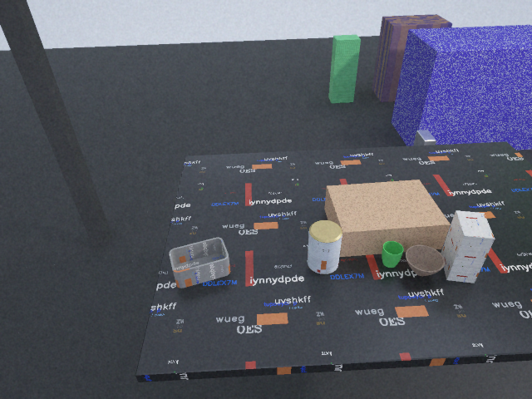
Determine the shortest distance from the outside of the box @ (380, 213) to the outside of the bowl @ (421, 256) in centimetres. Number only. 2.2
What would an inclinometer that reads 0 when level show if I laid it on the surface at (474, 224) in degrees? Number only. 0
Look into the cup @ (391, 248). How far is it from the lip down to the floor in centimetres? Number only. 4.6
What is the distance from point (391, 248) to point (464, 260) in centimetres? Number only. 15.8
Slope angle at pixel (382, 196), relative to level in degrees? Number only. 0
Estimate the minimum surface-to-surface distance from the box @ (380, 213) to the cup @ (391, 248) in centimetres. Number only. 0.8
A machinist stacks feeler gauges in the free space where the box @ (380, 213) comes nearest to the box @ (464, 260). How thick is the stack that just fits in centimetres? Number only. 1.6
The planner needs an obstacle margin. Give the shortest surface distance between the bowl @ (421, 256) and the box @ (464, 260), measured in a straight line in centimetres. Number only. 1.2
